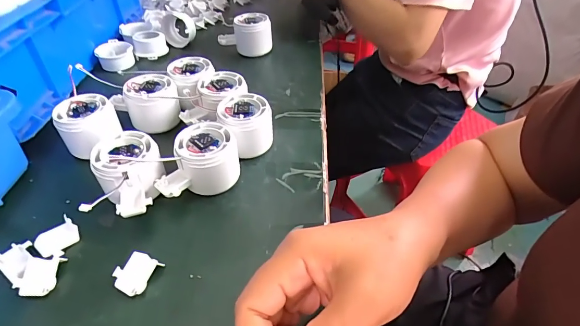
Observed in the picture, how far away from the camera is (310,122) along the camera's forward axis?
17.16 inches

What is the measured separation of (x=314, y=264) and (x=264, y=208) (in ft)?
0.525

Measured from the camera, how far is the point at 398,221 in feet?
0.711

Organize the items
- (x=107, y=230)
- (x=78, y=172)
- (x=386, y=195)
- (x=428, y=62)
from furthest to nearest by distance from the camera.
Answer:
(x=386, y=195)
(x=428, y=62)
(x=78, y=172)
(x=107, y=230)

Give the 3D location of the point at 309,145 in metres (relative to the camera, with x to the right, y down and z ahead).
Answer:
(0.022, -0.021, 0.404)

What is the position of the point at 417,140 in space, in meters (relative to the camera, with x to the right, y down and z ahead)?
(0.286, -0.051, 0.785)

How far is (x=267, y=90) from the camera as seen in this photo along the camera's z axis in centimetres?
50.0

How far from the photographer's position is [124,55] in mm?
514

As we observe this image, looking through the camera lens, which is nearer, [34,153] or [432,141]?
[34,153]

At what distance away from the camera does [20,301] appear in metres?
0.268

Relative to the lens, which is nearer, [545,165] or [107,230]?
[545,165]

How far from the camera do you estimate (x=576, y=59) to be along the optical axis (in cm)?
142.4

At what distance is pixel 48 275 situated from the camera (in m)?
0.279

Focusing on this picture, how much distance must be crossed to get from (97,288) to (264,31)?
418 millimetres

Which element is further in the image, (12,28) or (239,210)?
(12,28)

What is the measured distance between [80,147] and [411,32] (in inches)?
18.36

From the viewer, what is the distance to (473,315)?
1.240ft

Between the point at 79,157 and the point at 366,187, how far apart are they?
3.942 ft

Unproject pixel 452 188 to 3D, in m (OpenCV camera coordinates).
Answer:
(0.133, 0.021, 0.287)

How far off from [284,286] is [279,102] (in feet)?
1.024

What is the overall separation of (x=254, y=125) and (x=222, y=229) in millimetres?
109

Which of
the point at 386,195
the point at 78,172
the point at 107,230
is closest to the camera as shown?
the point at 107,230

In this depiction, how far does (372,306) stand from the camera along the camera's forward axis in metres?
0.173
